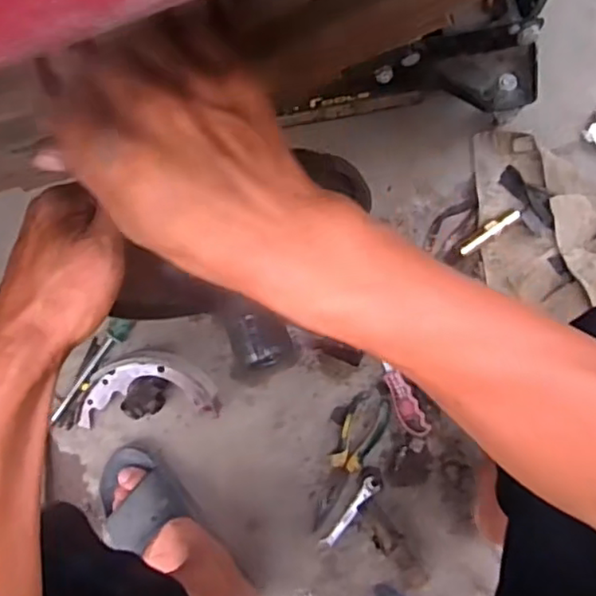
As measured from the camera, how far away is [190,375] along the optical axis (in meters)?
0.855

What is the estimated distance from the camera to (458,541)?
852 millimetres

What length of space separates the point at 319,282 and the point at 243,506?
655 mm

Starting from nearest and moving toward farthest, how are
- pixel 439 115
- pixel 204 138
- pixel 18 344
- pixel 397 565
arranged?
pixel 204 138
pixel 18 344
pixel 397 565
pixel 439 115

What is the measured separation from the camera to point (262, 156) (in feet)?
0.931

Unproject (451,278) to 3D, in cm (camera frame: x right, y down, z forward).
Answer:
(7.3, -0.9, 29.5)

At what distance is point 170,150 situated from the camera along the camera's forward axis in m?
0.263

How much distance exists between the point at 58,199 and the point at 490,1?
0.707 m

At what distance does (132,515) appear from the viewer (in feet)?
2.640

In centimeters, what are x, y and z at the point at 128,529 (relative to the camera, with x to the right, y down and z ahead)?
(-21.7, 29.6, 79.7)

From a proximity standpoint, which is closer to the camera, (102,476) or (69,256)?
(69,256)

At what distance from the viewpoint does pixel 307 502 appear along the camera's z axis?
2.791 feet

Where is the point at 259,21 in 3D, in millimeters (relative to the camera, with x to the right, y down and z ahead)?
(-22, -160, 362)

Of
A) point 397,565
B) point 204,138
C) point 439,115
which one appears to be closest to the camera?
point 204,138

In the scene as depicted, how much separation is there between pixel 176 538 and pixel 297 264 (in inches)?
24.39

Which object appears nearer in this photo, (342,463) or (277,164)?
(277,164)

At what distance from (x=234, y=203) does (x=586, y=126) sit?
2.770 feet

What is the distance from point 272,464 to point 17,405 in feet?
1.878

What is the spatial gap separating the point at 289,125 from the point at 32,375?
658 mm

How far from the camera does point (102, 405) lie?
2.842 feet

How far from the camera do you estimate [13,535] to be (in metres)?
0.332

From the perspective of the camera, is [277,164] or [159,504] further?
[159,504]

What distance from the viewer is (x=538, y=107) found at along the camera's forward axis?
3.095ft
